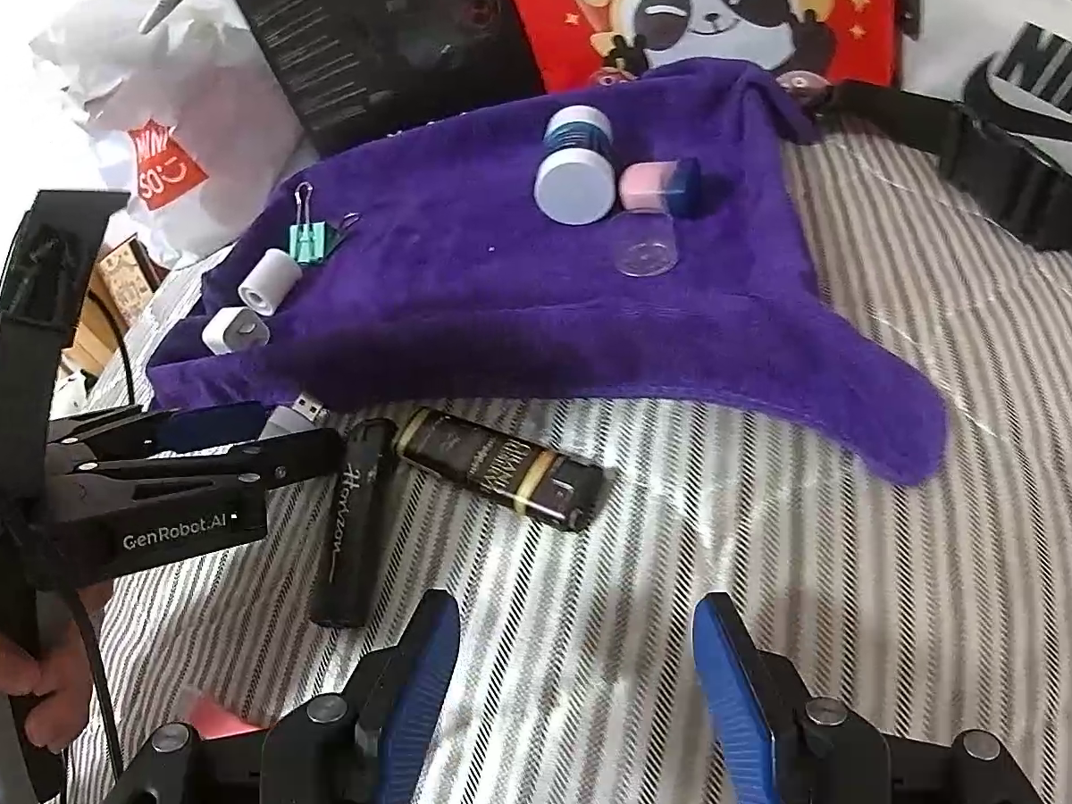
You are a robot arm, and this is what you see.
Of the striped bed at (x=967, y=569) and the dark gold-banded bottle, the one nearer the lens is the striped bed.
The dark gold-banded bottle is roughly 0.9 inches across.
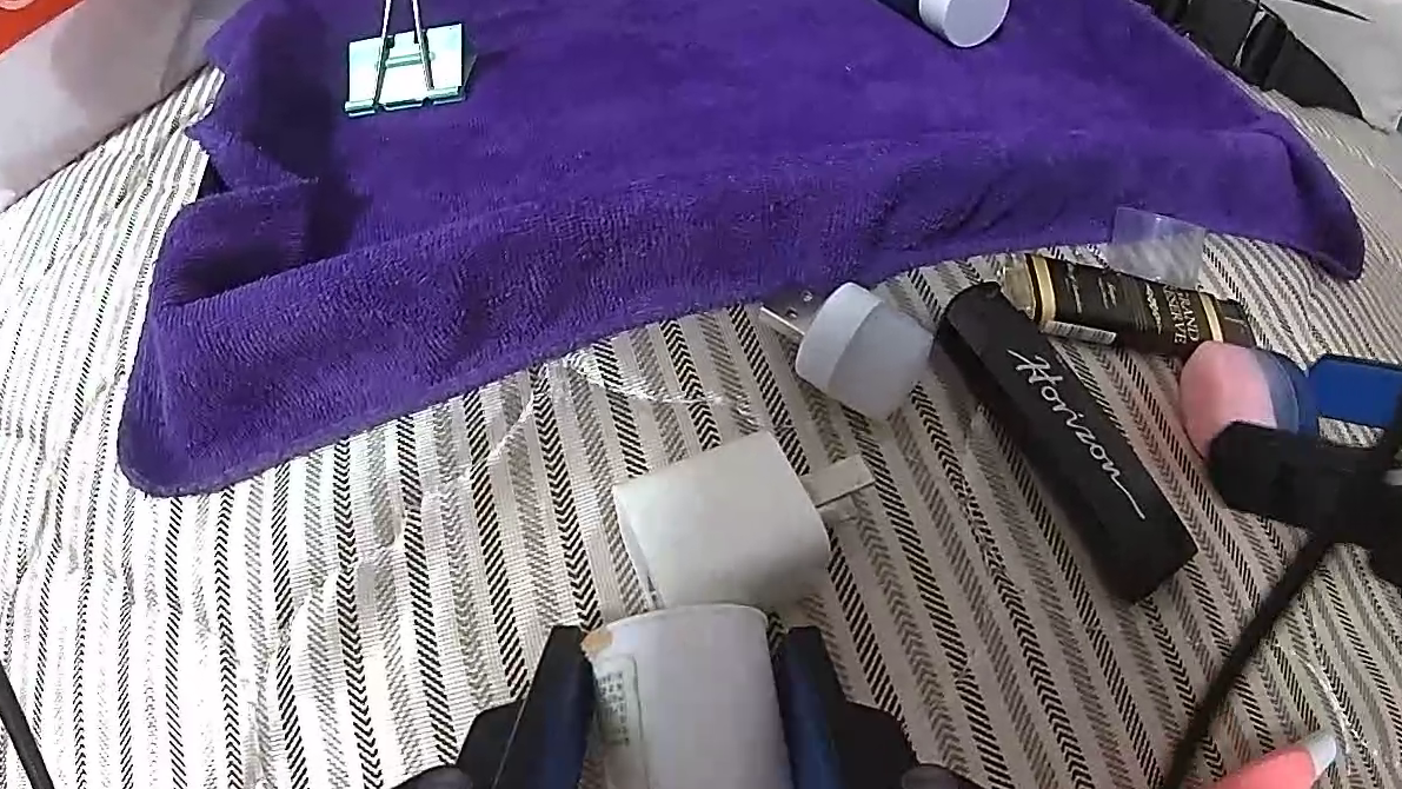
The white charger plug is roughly 1.1 inches across.
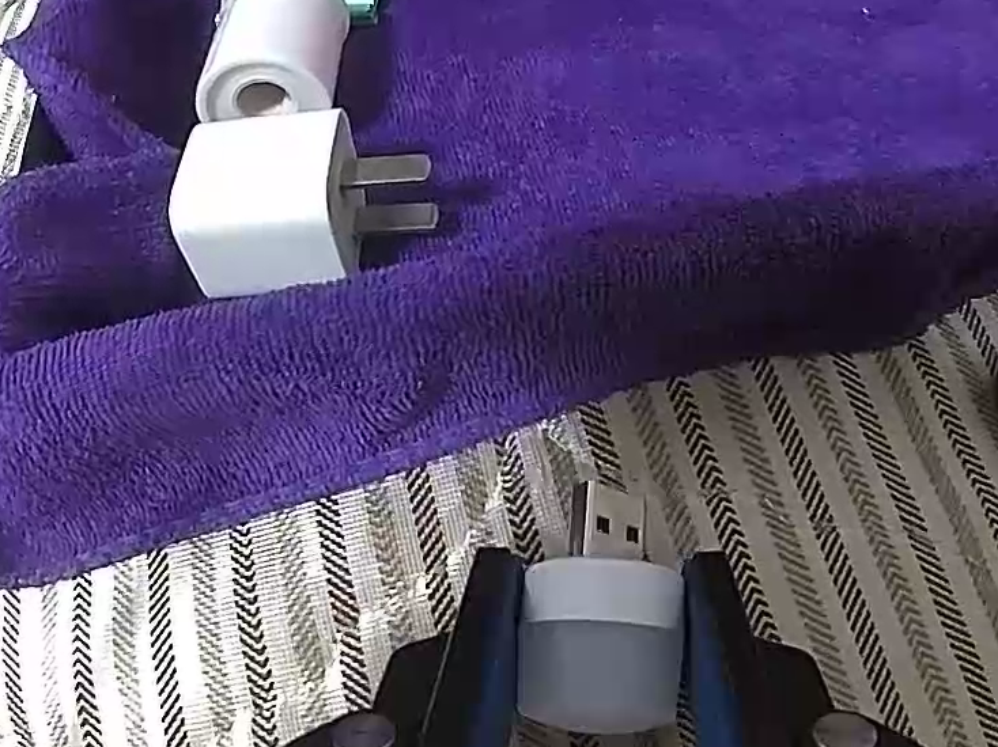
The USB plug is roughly 0.8 inches across.
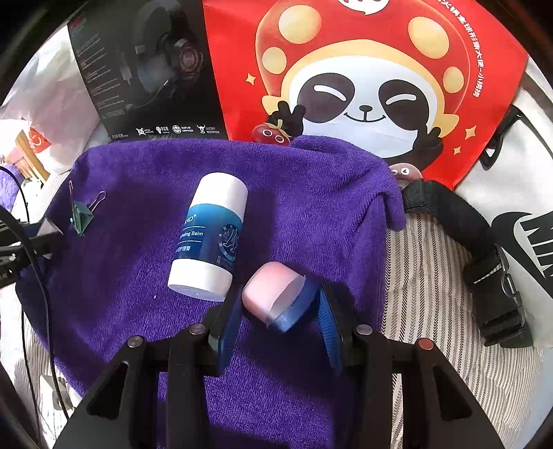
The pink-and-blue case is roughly 1.4 inches across.
